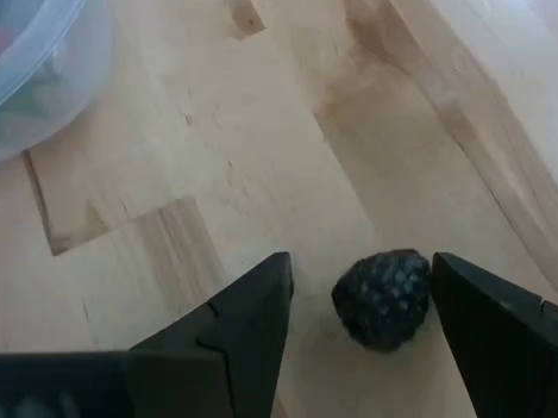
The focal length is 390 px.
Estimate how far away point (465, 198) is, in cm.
11.8
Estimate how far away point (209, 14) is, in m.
0.134
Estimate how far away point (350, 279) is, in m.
0.100
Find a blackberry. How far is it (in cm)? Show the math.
Pixel: (380, 293)
Opposite edges: (380, 253), (380, 351)
Size in the image = 351 - 253 = 98 px
Real size: about 2.5 cm
Depth = focal length * real size / size in the image = 390 * 2.5 / 98 = 9.9 cm
